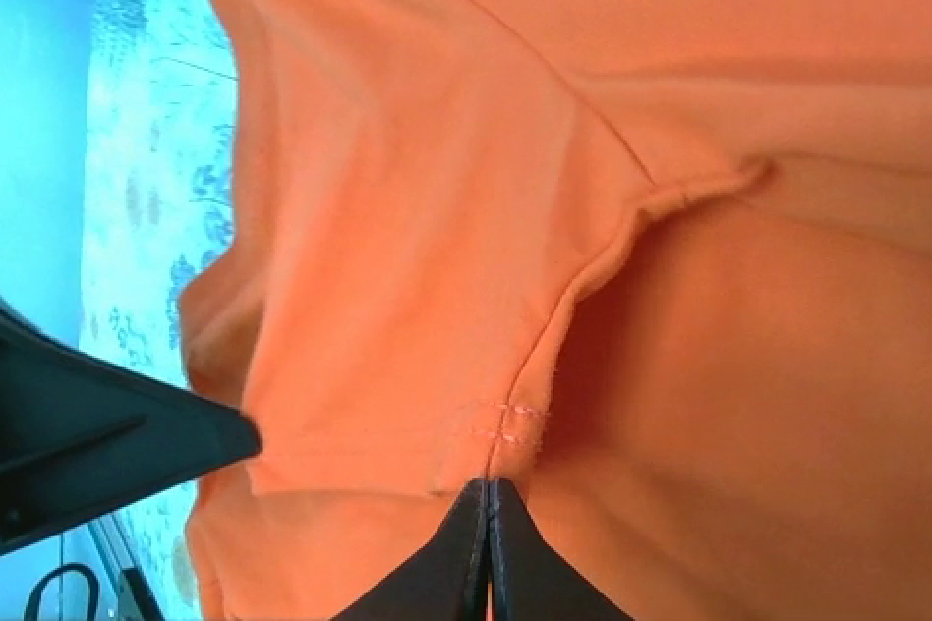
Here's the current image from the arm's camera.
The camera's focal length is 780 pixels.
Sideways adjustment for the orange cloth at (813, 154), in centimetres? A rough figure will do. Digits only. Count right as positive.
5
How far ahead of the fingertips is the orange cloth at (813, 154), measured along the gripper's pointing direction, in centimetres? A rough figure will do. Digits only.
3
